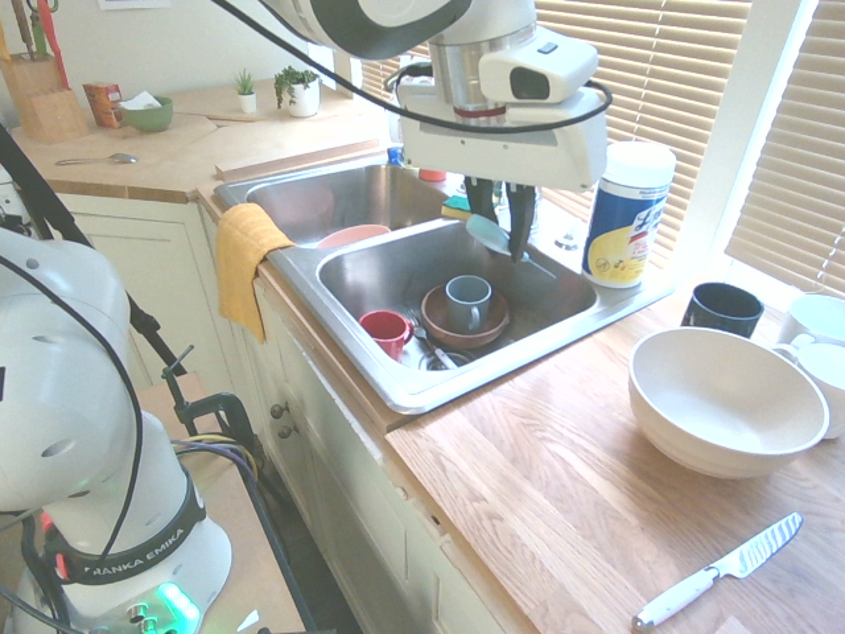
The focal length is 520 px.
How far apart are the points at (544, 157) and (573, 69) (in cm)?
7.3
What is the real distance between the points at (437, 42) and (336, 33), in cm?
9.5
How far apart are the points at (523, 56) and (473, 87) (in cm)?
4.5
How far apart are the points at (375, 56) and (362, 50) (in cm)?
1.2
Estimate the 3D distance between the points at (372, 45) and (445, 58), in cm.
8.4
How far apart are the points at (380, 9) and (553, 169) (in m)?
0.191
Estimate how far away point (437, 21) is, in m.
0.352
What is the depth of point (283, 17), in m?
0.421
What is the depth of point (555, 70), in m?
0.381
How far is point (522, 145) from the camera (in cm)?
45.0
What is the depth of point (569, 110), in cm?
39.6
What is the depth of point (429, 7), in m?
0.343
